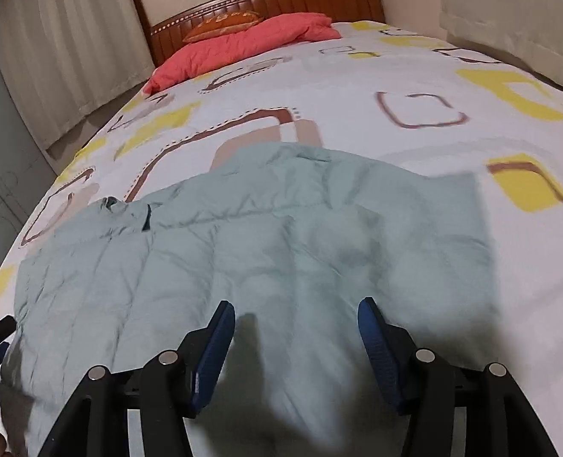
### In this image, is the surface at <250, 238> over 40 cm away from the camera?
no

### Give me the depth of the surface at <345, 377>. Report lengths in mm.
100

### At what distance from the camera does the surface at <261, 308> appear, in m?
0.138

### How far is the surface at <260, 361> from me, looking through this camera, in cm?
11.6

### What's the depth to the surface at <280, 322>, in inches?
5.1

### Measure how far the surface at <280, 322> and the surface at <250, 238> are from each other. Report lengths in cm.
6.5

